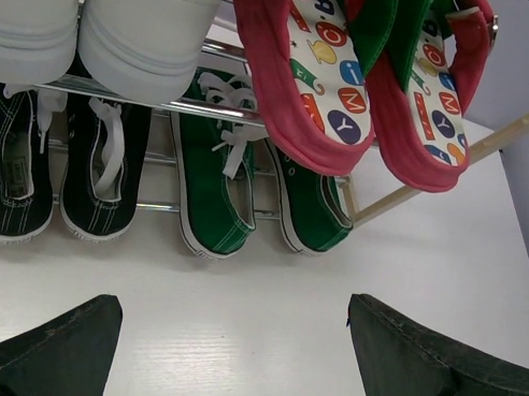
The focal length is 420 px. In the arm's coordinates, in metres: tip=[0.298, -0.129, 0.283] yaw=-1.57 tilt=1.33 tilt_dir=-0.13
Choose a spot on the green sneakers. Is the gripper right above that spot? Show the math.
Green sneakers: pixel (226, 186)
Where the gripper would land: (104, 383)
Offset right in the picture ~ 0.073 m
Offset up in the picture ~ 0.172 m
Picture right, in the arm's axes = (cos(yaw), sin(yaw)) = (cos(-1.57), sin(-1.57)) = (0.001, -1.000)
Picture up, in the arm's axes = (-sin(yaw), cos(yaw)) = (1.000, 0.001)
Move = offset right * picture right + offset up * picture up = 0.073 * (0.001, -1.000) + 0.172 * (1.000, 0.001) = (0.172, -0.073) m
Target = tip + move = (0.298, -0.129) + (0.172, -0.073) = (0.470, -0.202) m
Length of the move = sqrt(0.172**2 + (-0.073)**2) = 0.187 m
Lined up (within 0.02 m)? 0.187 >= 0.02, so no
